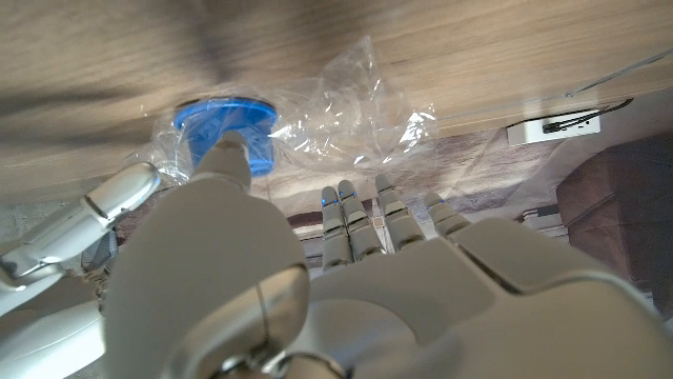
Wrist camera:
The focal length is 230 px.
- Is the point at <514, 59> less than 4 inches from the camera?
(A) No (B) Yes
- (A) No
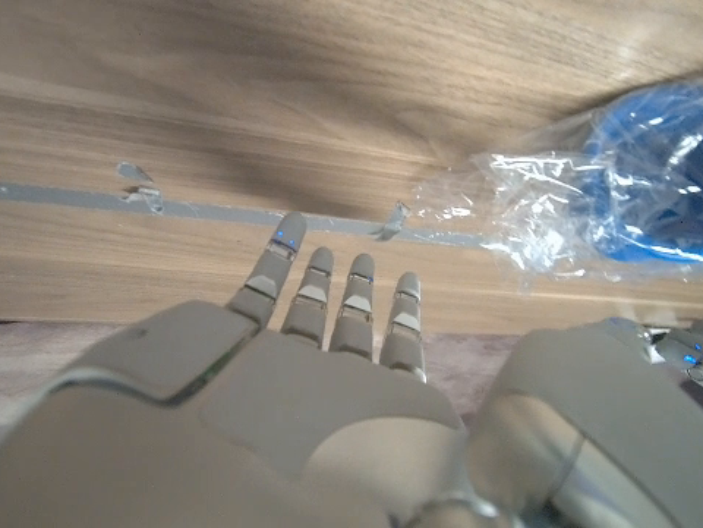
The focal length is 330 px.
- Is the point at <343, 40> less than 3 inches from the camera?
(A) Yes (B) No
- (B) No
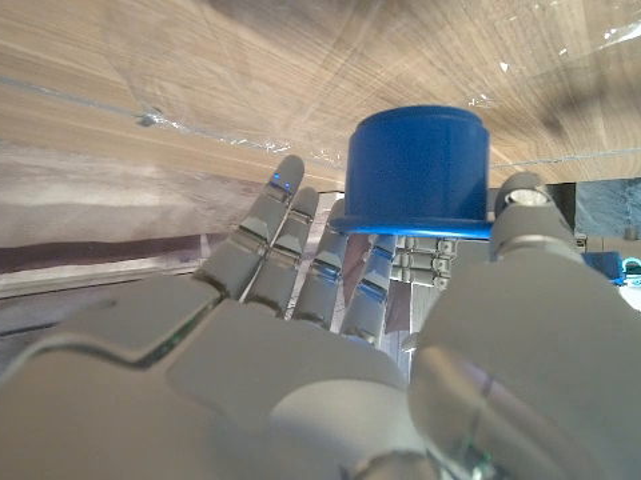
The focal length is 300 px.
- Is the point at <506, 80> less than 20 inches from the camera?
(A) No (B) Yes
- (B) Yes
